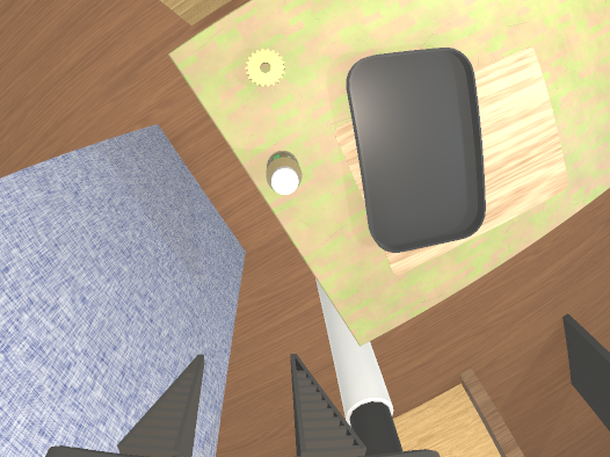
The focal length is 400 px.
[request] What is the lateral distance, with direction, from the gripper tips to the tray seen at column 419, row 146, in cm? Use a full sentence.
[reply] Relative to the jaws, the side-to-side position of the tray seen at column 419, row 146 is 21.7 cm right.
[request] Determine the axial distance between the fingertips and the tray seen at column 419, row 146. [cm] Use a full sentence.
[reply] The tray seen at column 419, row 146 lies ahead of the gripper tips, along the gripper axis, by 38.3 cm.
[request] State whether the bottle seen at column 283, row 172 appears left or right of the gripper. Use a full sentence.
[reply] With the gripper as reference, the bottle seen at column 283, row 172 sits to the right.
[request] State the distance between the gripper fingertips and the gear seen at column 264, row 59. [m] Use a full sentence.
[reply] The distance from the fingertips to the gear seen at column 264, row 59 is 0.400 m.
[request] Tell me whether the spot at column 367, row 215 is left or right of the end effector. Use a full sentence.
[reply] The spot at column 367, row 215 is positioned to the gripper's right.
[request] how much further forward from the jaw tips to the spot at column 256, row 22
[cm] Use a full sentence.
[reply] In the pointing direction, the distance still to close between the jaws and the spot at column 256, row 22 is 39.5 cm.
